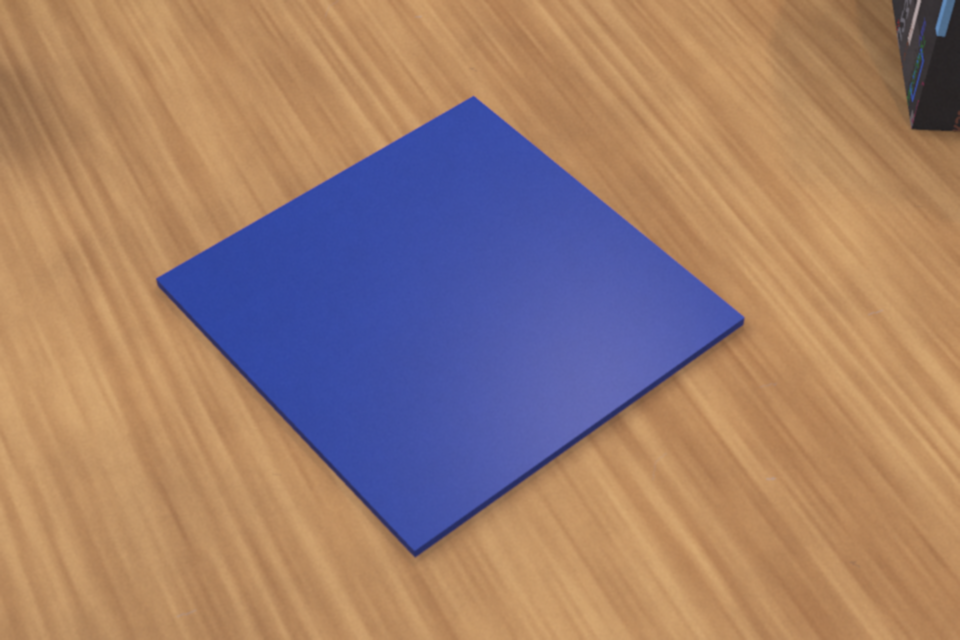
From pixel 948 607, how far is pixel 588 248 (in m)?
0.128

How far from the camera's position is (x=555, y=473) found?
15.42 inches

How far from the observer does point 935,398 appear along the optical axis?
1.331 ft

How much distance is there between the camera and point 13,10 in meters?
0.497

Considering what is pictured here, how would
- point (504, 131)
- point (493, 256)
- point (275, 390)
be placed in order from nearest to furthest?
point (275, 390)
point (493, 256)
point (504, 131)

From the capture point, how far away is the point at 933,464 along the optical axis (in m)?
0.393

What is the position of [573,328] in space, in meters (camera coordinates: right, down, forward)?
(0.023, 0.002, 0.416)

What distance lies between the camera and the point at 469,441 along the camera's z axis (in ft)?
1.292

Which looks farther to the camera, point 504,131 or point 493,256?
point 504,131

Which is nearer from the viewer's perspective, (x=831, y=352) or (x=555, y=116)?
(x=831, y=352)

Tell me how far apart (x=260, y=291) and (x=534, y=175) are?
8.1cm

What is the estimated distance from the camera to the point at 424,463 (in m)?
0.390

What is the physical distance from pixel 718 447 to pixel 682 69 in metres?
0.133

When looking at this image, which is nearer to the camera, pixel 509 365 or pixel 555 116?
pixel 509 365

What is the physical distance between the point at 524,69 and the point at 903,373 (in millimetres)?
143

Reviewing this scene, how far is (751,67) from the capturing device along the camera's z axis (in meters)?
0.481

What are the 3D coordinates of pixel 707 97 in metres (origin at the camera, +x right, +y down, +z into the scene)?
(0.064, -0.063, 0.473)

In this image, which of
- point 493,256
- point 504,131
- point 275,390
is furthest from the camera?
point 504,131

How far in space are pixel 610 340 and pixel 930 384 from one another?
7.9 centimetres

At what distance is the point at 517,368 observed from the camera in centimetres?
40.8

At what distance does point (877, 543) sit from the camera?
0.379 m

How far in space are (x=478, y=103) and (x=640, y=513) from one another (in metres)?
0.139

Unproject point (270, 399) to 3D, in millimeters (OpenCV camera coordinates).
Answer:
(-50, 19, 402)
